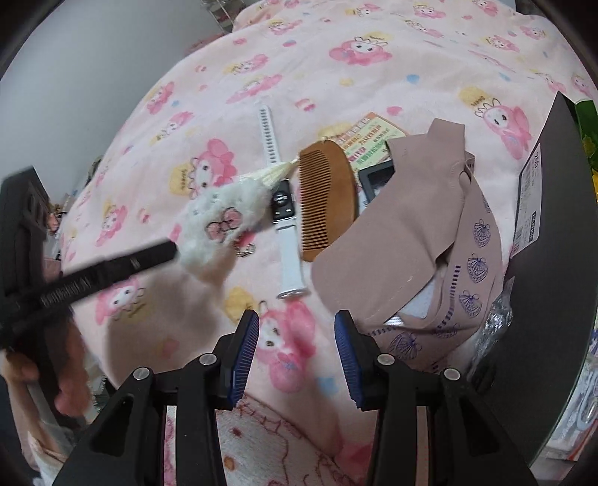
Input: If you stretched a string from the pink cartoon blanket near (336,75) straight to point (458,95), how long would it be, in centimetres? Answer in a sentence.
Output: Taking depth into account, the pink cartoon blanket near (336,75) and point (458,95) are 15.4 cm apart.
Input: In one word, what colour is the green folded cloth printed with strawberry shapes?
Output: Mauve
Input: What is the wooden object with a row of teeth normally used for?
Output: It is normally used for combing and untangling hair.
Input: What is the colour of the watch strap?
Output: White.
